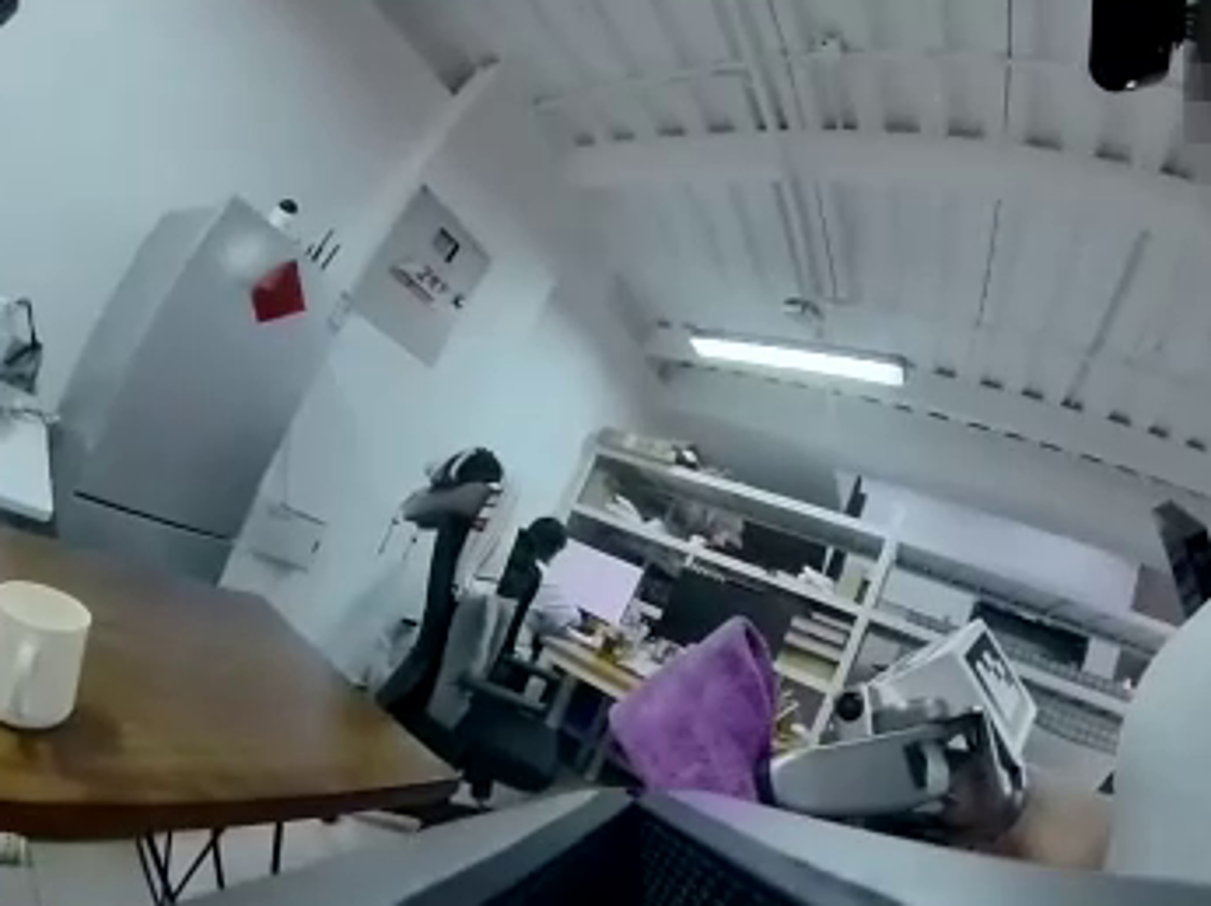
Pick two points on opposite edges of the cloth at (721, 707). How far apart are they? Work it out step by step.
Actual span ~ 5.7 cm
Edge pixels: (633, 696), (775, 714)
Apparent span = sqrt((775 - 633)**2 + (714 - 696)**2) = 143 px
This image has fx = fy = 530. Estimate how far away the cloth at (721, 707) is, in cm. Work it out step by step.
Distance = focal length * actual span / apparent span = 530 * 5.7 / 143 = 21.1 cm
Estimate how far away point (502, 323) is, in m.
2.664
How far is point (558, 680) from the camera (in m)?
2.095
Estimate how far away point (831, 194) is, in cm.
218.9
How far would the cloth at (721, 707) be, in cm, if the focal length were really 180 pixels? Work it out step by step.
Distance = focal length * actual span / apparent span = 180 * 5.7 / 143 = 7.2 cm
